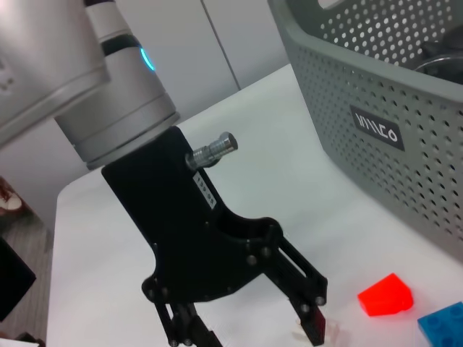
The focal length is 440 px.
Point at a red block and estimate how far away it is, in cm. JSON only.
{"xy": [388, 296], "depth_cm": 29.9}
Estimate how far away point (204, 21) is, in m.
0.652
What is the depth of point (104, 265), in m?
0.479
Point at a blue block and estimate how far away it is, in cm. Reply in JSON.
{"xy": [443, 327], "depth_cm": 27.3}
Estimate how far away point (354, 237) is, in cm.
36.8
